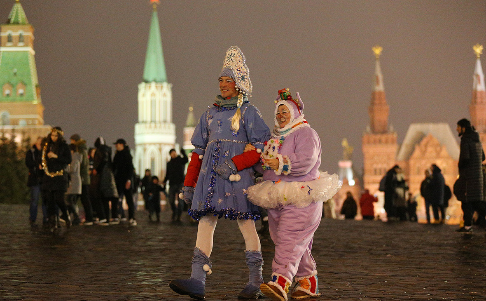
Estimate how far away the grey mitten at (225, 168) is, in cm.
606.2
